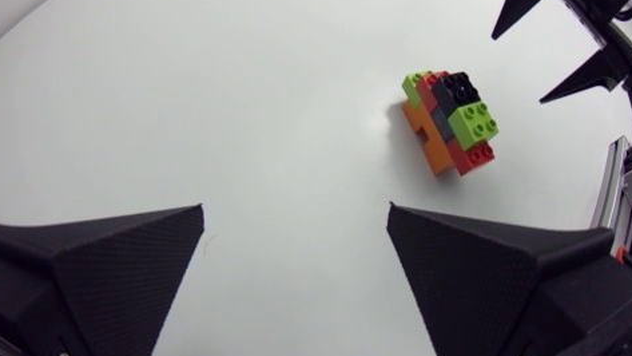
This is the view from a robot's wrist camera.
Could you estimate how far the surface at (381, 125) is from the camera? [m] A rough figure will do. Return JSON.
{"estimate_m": 0.30}
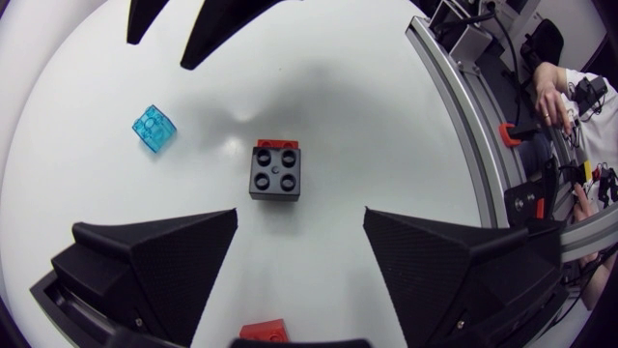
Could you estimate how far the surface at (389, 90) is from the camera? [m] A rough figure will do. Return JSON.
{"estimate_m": 0.22}
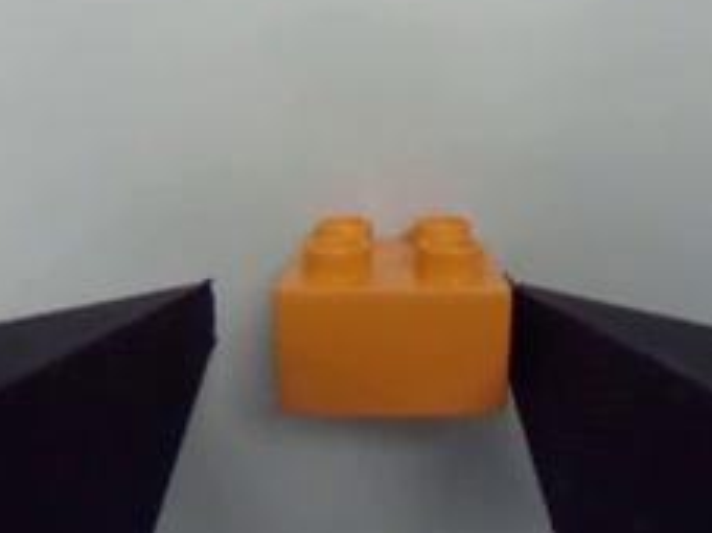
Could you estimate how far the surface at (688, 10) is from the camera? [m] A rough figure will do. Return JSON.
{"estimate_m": 0.11}
